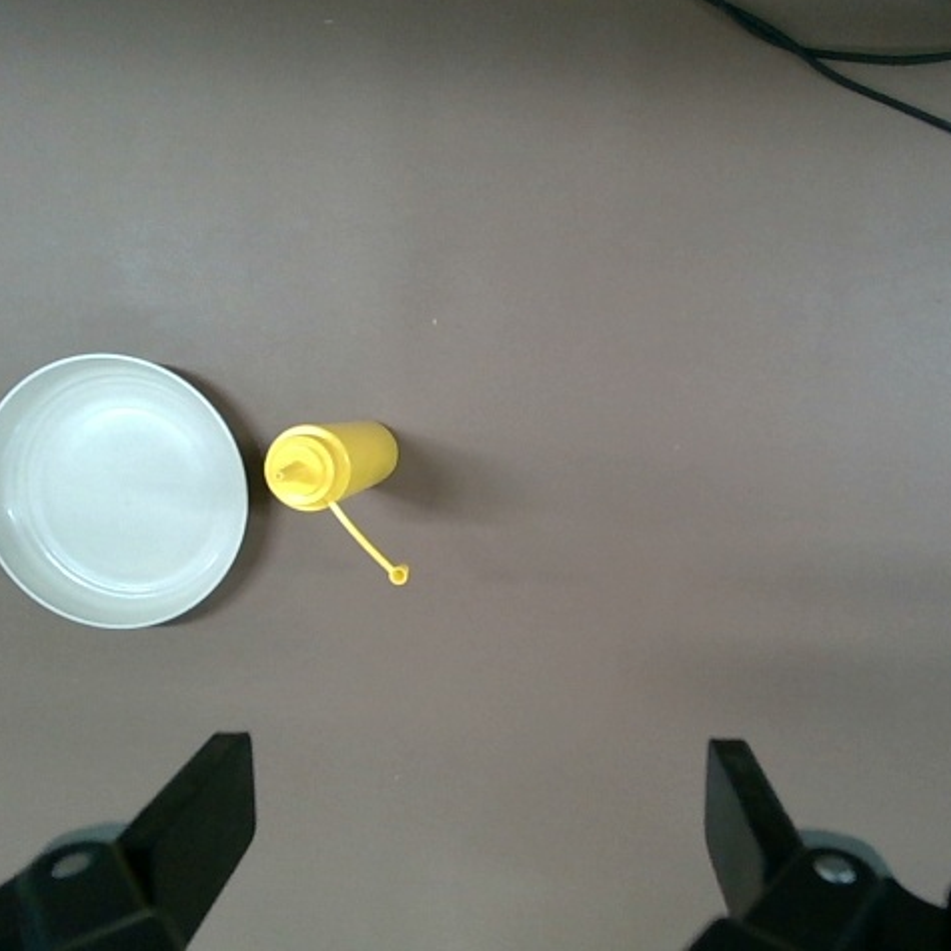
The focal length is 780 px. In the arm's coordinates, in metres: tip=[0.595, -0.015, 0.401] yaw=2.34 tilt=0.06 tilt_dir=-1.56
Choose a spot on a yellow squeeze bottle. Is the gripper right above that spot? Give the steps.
Yellow squeeze bottle: pixel (321, 465)
Where the gripper would land: (539, 512)
Error right in the picture ≈ -0.112 m
Error up in the picture ≈ 0.046 m
Picture right, in the arm's axes = (cos(yaw), sin(yaw)) = (cos(2.34), sin(2.34)) = (-0.696, 0.718)
Picture up, in the arm's axes = (-sin(yaw), cos(yaw)) = (-0.718, -0.696)
Move = error right · picture right + error up · picture up = -0.112 · (-0.696, 0.718) + 0.046 · (-0.718, -0.696) = (0.045, -0.112) m
Goal = tip + move = (0.595, -0.015) + (0.045, -0.112) = (0.640, -0.127) m
Length of the move = √(0.045² + (-0.112)²) = 0.121 m
Lined up (within 0.02 m)? 0.121 ≥ 0.02, so no
